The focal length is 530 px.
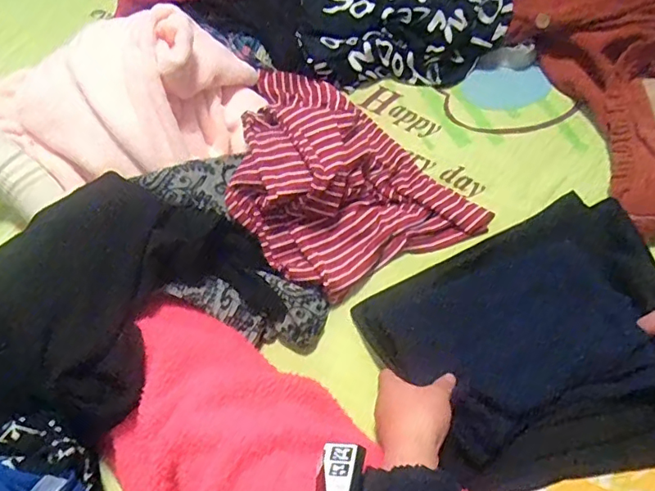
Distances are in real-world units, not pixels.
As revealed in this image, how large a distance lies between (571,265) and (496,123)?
223 mm

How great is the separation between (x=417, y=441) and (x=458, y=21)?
54.4cm

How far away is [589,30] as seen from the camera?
2.224 feet

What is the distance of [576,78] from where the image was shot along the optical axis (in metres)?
0.687

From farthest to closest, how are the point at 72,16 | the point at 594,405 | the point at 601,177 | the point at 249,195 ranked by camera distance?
1. the point at 72,16
2. the point at 601,177
3. the point at 249,195
4. the point at 594,405

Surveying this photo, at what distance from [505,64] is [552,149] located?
150 millimetres

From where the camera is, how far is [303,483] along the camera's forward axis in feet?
1.303

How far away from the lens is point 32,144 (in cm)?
63.2

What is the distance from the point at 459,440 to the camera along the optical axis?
1.564 feet

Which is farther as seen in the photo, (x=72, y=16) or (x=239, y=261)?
(x=72, y=16)

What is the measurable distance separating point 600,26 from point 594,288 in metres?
0.352

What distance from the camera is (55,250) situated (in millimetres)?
532

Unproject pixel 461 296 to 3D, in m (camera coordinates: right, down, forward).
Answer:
(0.144, 0.055, 0.566)

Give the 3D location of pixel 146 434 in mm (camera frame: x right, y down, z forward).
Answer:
(-152, 159, 443)

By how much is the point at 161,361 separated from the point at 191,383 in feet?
0.143

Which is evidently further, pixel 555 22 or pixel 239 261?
pixel 555 22

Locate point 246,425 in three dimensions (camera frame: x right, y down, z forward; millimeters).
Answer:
(-63, 139, 409)

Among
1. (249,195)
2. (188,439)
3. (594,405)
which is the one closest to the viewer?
(188,439)

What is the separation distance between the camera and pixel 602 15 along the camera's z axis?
66.7 centimetres

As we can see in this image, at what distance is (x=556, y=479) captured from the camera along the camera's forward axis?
1.615 ft

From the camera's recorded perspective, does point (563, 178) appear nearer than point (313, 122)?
No

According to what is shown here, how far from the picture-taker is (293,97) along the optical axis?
67.1 cm

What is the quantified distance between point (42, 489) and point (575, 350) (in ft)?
1.621
